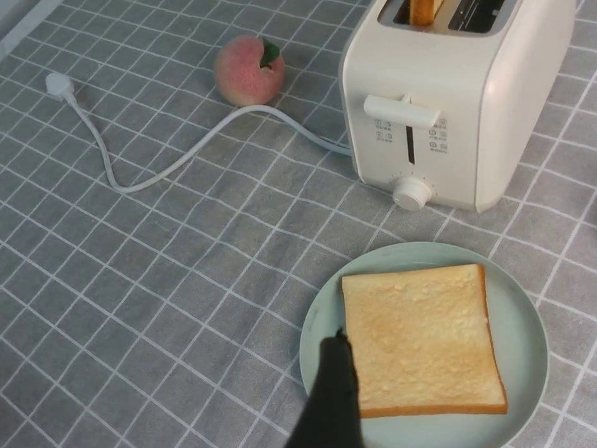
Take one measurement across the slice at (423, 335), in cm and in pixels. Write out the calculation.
Real size: about 11.1 cm
Edges: (416, 271), (432, 413)
Size in pixels = sqrt((432 - 416)^2 + (413 - 271)^2) = 143 px
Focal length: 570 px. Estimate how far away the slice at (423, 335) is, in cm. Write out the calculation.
Distance = focal length * real size / size in pixels = 570 * 11.1 / 143 = 44.2 cm
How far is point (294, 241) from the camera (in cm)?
56.0
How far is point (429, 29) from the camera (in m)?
0.425
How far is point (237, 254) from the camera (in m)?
0.573
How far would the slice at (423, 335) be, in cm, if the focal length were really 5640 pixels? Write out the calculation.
Distance = focal length * real size / size in pixels = 5640 * 11.1 / 143 = 437.8 cm
